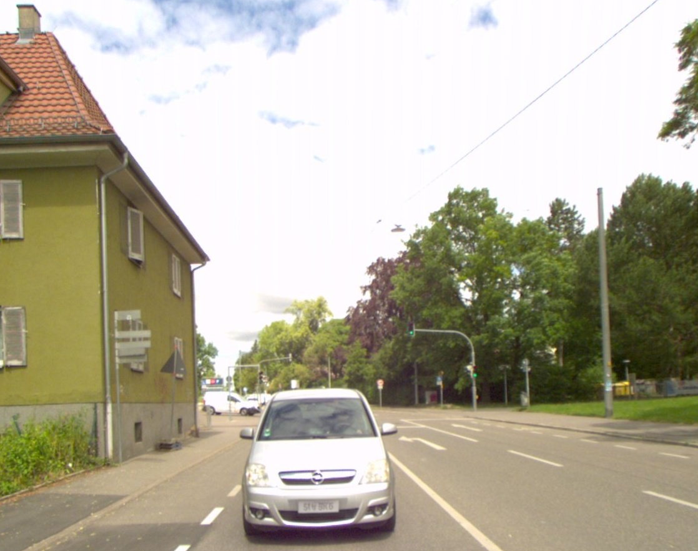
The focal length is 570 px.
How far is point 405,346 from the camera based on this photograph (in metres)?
54.2

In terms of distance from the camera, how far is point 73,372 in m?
11.7

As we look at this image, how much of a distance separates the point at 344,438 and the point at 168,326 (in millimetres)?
11532

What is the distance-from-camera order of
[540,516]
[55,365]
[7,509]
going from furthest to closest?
[55,365] > [7,509] > [540,516]

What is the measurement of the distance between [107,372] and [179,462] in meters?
3.12

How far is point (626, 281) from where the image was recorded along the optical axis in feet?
130

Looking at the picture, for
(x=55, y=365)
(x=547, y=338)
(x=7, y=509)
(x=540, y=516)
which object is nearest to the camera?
(x=540, y=516)

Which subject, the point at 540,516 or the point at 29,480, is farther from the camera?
the point at 29,480

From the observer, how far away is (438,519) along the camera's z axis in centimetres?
686

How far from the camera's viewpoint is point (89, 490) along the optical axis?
30.2 ft

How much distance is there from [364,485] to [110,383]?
8.45 metres

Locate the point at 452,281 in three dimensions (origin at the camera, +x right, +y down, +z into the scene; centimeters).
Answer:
(839, 76, 4823)

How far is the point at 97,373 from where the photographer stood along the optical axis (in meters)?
11.7

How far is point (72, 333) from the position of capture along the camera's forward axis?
469 inches

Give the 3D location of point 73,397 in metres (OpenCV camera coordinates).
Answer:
(-5.91, 2.57, 11.61)

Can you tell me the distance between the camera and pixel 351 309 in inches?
3136

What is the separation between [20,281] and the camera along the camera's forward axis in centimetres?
1204

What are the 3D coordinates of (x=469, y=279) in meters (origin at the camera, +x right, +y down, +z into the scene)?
(10.12, 0.62, 50.13)

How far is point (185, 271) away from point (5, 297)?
27.8ft

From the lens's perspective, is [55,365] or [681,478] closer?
[681,478]

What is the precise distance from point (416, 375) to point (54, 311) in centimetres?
4480

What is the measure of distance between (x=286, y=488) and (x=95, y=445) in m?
7.57

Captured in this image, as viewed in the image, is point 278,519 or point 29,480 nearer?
point 278,519
